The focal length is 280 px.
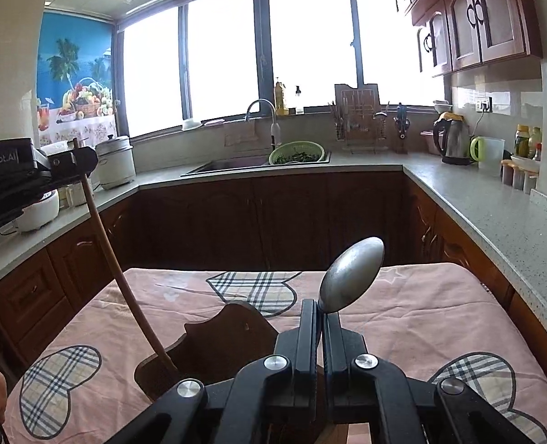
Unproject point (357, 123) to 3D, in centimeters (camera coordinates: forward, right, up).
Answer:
(140.9, 44.0, 54.1)

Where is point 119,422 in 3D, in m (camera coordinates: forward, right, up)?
(0.222, -0.190, -0.223)

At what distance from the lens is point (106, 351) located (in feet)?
1.079

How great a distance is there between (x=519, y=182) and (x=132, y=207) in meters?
1.696

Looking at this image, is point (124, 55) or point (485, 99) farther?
point (124, 55)

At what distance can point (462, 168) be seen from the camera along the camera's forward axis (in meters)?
0.951

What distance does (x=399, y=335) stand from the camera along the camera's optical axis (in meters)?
0.306

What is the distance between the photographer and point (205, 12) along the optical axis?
1.578m

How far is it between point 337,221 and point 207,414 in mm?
1234

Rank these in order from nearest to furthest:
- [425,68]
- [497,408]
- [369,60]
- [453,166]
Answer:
[497,408] < [453,166] < [425,68] < [369,60]

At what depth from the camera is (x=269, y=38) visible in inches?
61.54

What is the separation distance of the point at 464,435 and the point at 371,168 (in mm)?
1182

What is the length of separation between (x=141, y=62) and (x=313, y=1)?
1351 millimetres

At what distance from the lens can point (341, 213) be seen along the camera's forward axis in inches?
48.73

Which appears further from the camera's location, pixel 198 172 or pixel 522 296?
pixel 198 172

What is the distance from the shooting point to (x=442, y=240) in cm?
66.7

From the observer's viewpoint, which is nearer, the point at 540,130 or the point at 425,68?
the point at 540,130

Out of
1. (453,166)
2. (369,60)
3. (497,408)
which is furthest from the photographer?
(369,60)

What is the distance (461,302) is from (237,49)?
1934 millimetres

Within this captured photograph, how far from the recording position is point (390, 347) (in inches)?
11.44

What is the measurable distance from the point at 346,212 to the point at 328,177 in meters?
0.178

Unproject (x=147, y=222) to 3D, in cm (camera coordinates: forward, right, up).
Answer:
(148.6, -72.2, 0.6)

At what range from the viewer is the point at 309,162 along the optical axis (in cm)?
125.5
